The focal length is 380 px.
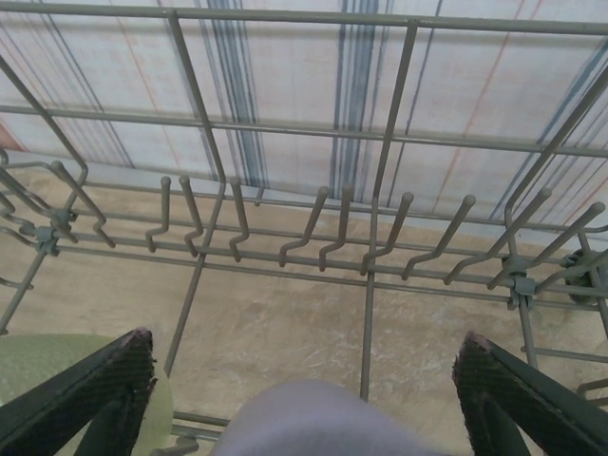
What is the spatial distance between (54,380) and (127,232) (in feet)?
0.820

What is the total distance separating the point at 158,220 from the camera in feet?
0.974

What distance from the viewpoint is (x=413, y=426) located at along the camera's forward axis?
219mm

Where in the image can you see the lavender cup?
[323, 418]

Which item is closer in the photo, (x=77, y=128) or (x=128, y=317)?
(x=128, y=317)

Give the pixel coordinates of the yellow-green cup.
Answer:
(47, 370)

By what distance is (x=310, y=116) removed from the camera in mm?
271

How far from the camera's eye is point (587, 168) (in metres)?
0.249

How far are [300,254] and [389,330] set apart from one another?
83mm

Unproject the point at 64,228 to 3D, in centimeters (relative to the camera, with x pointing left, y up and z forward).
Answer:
(16.4, -0.2, 25.6)

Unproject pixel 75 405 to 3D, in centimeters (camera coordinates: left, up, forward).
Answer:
(4.1, -3.2, 6.7)

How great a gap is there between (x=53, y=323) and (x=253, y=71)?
223 millimetres

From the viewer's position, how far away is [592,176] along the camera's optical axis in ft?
0.834

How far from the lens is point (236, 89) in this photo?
267 millimetres

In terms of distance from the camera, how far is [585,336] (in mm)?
245

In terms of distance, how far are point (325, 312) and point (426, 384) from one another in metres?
0.078

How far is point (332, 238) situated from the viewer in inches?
11.28

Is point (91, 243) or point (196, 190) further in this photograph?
point (196, 190)

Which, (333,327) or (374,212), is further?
(374,212)
